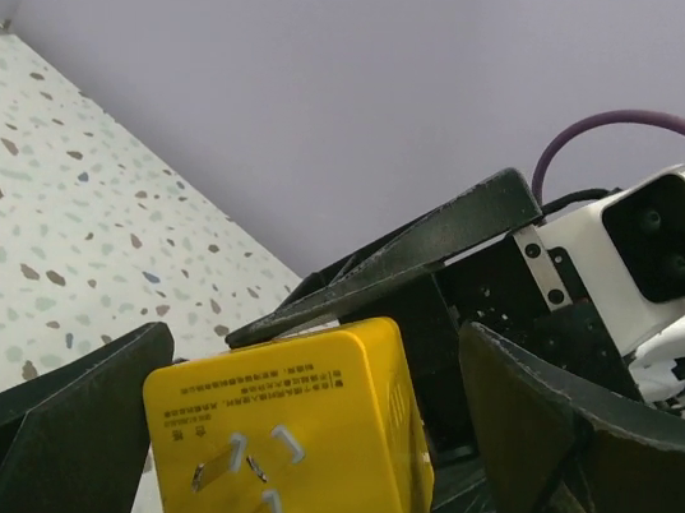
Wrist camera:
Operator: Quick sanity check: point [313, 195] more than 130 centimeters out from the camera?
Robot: no
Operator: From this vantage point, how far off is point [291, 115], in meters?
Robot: 0.704 meters
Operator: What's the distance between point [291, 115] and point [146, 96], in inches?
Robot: 8.8 inches
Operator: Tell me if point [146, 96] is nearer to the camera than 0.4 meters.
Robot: no
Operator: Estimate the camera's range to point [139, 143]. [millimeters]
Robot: 713 millimeters
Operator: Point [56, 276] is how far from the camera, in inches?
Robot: 18.7 inches
